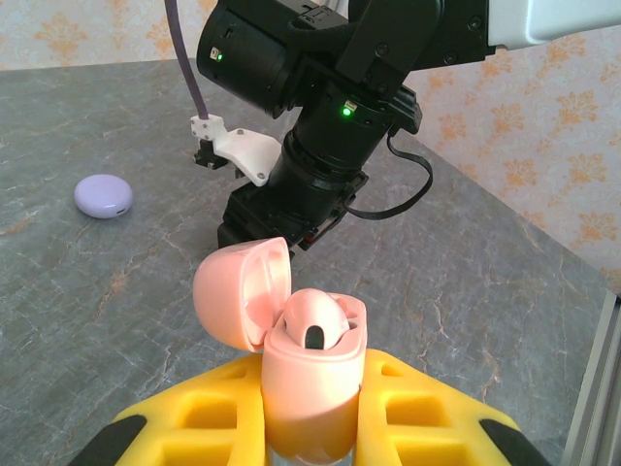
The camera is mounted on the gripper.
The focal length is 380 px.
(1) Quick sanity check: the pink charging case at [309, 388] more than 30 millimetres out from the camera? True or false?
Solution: True.
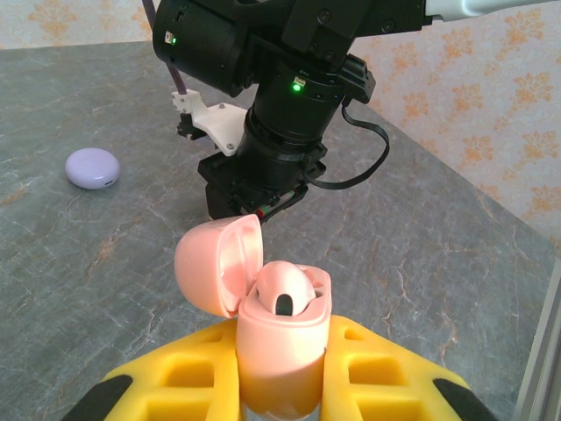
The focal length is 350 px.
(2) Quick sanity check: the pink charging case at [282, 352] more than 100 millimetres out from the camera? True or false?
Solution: False.
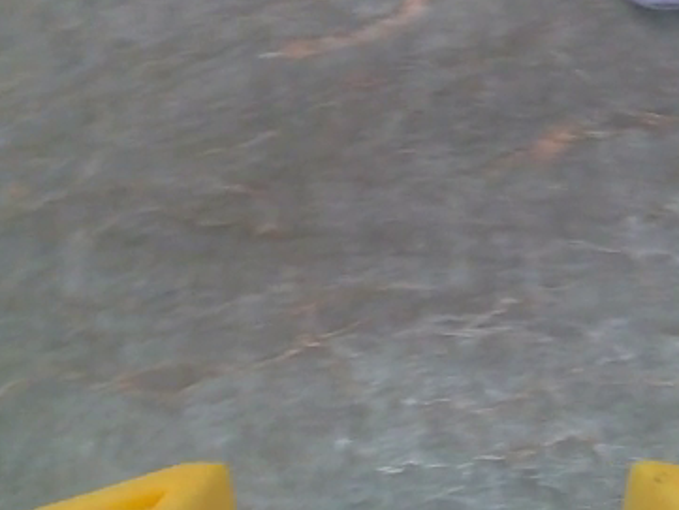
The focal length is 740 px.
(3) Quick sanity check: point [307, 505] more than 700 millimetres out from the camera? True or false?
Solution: False.
